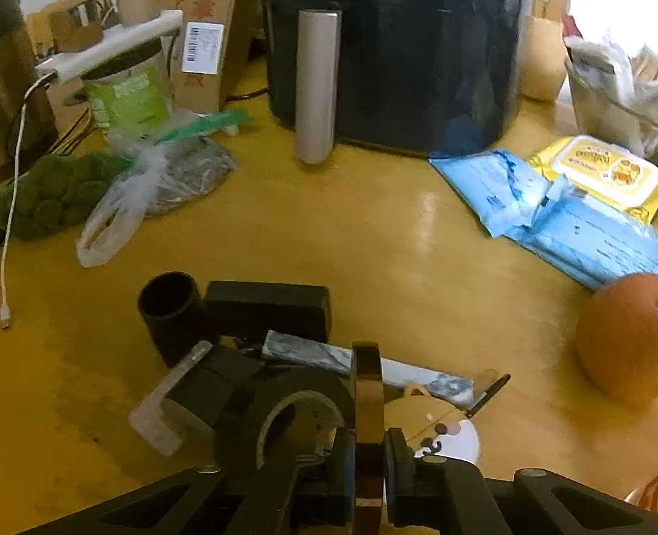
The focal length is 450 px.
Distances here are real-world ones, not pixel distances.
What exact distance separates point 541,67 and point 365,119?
268 millimetres

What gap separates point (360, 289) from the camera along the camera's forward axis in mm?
313

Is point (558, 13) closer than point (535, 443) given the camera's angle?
No

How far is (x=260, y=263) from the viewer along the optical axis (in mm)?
339

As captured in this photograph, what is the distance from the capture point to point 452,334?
0.922ft

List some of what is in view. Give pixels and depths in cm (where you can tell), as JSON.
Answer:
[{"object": "black box", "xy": [266, 304], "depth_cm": 23.8}, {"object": "black cylinder", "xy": [171, 312], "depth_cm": 27.1}, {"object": "amber tape roll", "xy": [367, 423], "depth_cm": 10.7}, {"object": "orange fruit", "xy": [637, 336], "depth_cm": 20.6}, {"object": "black tape roll", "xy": [277, 418]}]

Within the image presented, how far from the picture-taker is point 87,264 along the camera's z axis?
0.352 metres

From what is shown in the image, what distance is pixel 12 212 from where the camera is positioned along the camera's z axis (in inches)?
14.75

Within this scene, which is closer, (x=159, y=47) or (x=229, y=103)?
(x=159, y=47)

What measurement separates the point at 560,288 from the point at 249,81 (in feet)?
1.614

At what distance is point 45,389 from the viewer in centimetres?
26.9

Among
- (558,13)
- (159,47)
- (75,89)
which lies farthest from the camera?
(75,89)

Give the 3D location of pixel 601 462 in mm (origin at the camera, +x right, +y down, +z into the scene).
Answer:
(155, 107, 208)

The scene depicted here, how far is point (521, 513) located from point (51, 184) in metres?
0.453

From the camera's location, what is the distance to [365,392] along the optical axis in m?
0.113

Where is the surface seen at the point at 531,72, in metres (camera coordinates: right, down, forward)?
(0.248, -0.257, 0.504)

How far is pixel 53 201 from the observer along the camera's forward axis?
0.378m

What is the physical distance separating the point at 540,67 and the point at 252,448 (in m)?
0.544
